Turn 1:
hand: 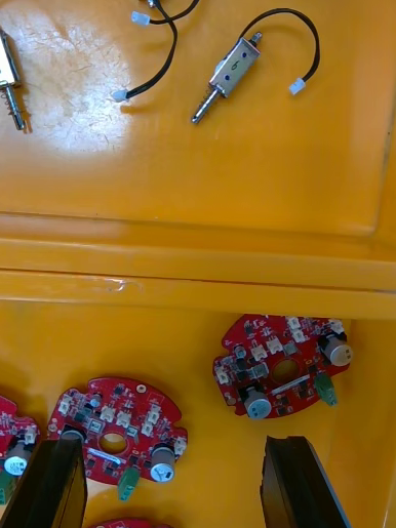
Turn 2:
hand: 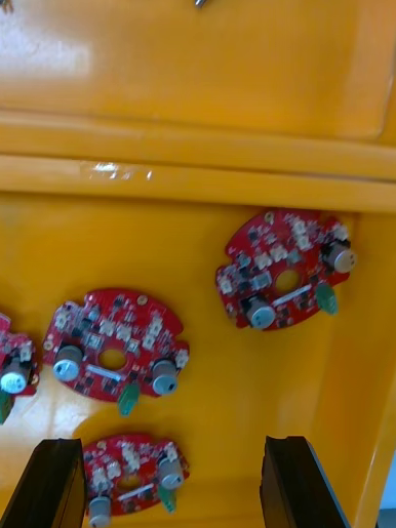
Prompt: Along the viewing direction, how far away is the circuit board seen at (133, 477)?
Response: 298 mm.

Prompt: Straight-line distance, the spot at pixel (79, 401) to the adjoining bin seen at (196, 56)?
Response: 234 mm.

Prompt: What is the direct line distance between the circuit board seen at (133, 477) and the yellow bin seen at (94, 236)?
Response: 185 mm.

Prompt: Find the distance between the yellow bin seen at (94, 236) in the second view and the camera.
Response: 243 mm.

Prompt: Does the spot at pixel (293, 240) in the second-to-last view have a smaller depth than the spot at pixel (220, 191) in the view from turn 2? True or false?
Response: False.

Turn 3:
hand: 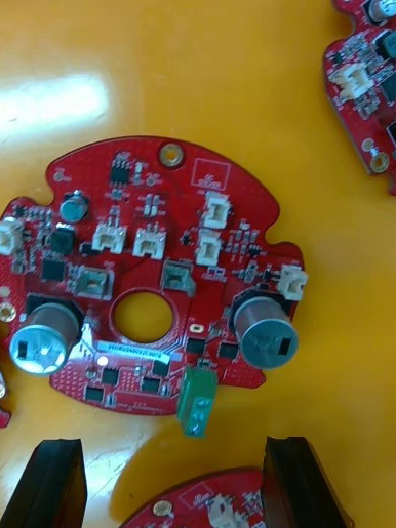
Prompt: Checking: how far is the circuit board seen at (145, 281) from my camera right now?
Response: 119 mm.

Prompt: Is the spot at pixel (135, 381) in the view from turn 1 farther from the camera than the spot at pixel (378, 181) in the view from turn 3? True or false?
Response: True.

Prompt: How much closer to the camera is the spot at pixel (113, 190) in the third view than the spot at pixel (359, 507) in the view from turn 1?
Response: 155 mm.

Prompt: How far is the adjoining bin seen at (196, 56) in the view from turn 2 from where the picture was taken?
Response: 226 mm.

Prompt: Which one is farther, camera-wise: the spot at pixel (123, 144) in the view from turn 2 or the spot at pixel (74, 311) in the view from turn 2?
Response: The spot at pixel (74, 311) in the view from turn 2.

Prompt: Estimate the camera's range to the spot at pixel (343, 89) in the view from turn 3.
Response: 111 mm.

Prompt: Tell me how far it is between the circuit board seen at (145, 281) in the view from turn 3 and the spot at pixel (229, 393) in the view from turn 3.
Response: 51 mm.

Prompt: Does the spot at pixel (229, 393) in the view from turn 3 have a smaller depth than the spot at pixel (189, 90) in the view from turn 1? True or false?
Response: True.

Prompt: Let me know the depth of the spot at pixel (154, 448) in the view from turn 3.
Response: 141 mm.

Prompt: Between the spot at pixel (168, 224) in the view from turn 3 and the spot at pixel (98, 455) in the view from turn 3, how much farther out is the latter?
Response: 25 mm.

